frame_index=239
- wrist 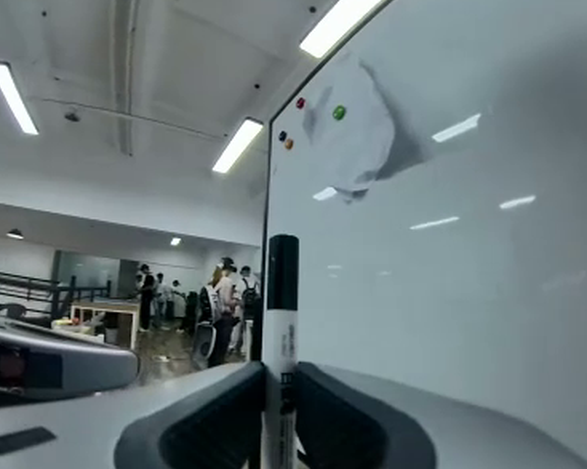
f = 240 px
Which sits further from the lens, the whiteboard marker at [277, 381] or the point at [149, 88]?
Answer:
The point at [149, 88] is further.
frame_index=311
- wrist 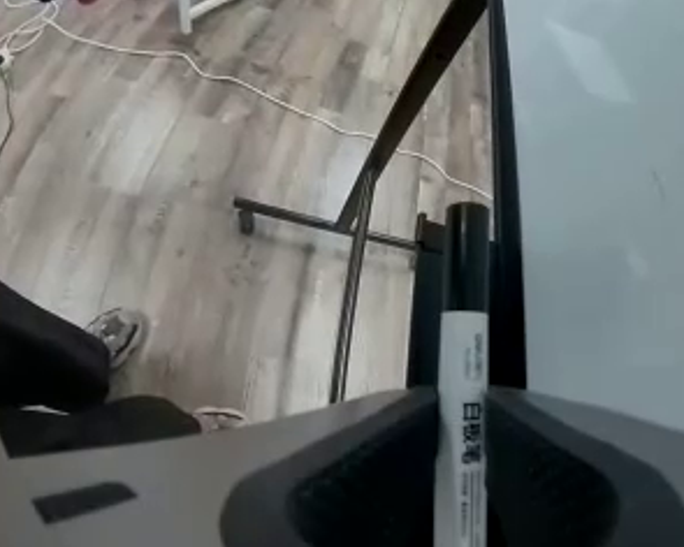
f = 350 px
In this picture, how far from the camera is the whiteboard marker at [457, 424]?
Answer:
Depth: 0.11 m.
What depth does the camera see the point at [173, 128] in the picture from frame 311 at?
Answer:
Around 1.01 m.
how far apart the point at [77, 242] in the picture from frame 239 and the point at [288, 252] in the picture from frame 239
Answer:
Around 5.85 m.
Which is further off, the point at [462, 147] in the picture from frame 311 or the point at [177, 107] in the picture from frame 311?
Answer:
My answer is the point at [462, 147] in the picture from frame 311.
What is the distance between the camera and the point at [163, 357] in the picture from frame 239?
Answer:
It's 3.26 m away.
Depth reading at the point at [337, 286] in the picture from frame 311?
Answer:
Approximately 1.00 m.
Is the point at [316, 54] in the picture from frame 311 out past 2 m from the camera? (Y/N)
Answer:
N.
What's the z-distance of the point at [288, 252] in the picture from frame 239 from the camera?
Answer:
0.13 m.
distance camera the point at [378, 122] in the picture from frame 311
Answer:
About 1.18 m from the camera.
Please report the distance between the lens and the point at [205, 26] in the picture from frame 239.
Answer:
Around 1.73 m.
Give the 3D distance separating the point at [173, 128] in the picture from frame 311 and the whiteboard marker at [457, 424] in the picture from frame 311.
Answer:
approx 1.15 m
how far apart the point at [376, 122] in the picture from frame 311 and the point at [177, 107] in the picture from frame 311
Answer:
Around 0.66 m, point to point.
